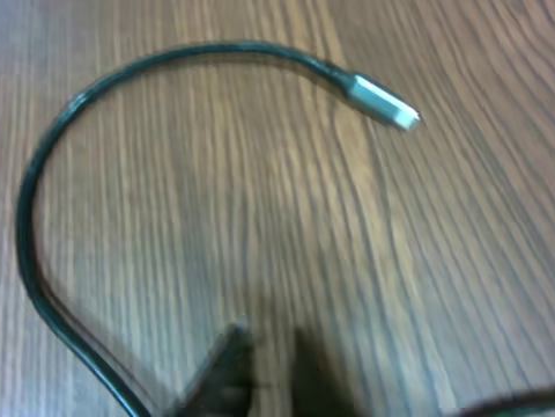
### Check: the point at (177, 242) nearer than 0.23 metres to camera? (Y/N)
Y

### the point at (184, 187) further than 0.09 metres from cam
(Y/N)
Y

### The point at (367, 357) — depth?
0.126 metres

